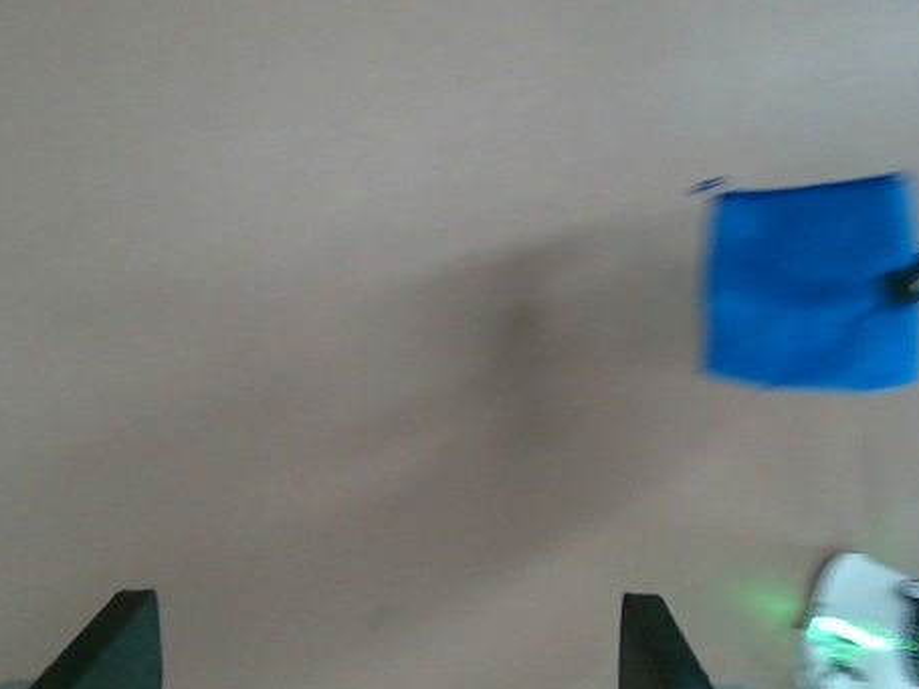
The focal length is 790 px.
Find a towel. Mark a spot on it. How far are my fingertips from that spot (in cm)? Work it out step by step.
Where the fingertips would meet: at (389, 640), depth: about 16.4 cm
Towel: at (812, 285), depth: about 53.7 cm
Forward = object depth - fingertip depth = 53.7 - 16.4 = 37.3 cm
Right of the fingertips: about 26.8 cm
Down from the fingertips: about -10.2 cm
Distance = sqrt(forward^2 + right^2 + down^2) = sqrt(37.3^2 + 26.8^2 + (-10.2)^2) = 47.0 cm
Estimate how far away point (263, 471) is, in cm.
60.9
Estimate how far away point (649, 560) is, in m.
0.863
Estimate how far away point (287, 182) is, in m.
0.612
